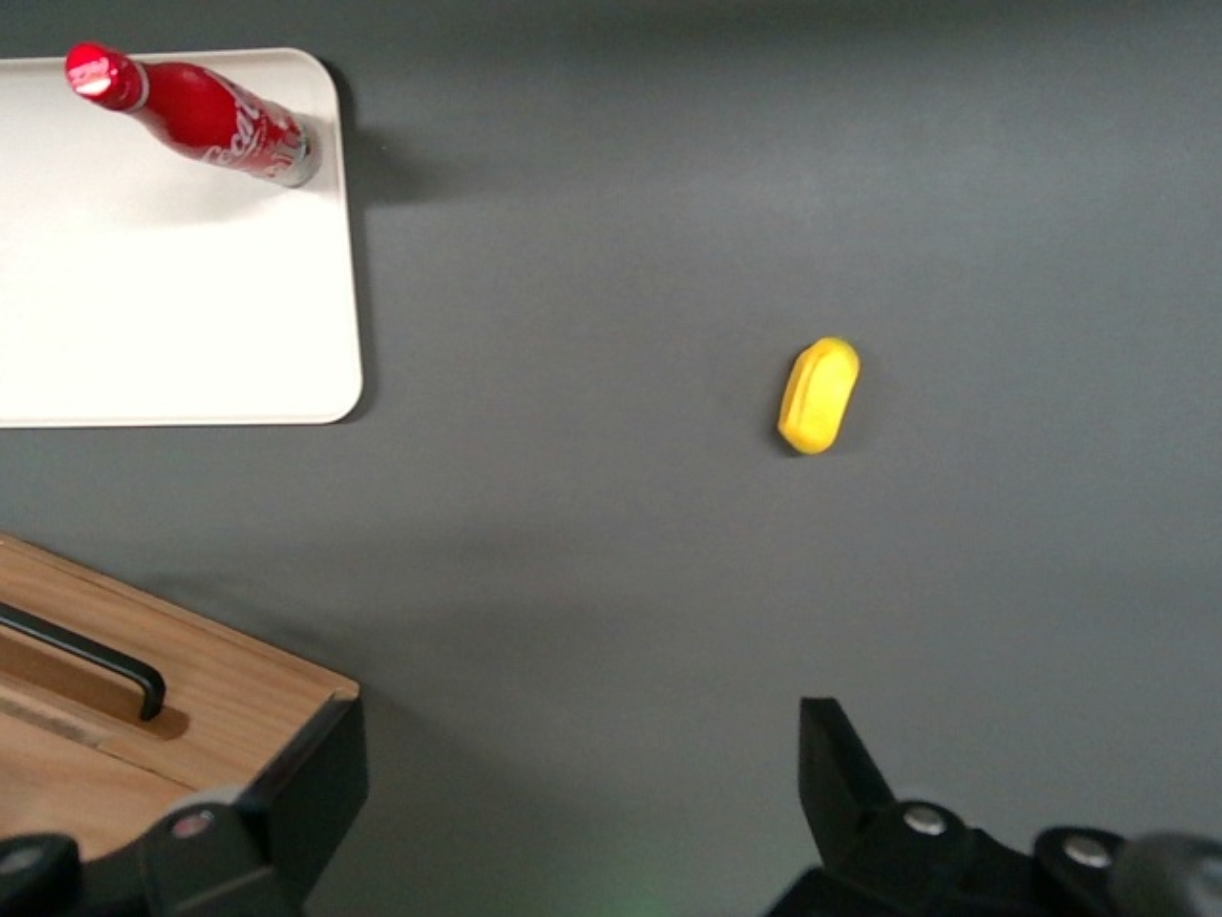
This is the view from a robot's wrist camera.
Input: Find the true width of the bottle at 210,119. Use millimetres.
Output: 49 mm
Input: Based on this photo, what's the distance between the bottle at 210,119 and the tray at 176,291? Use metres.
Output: 0.189 m
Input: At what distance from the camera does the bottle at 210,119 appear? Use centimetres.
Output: 41.6 cm
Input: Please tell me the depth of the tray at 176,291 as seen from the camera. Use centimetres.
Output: 55.8 cm
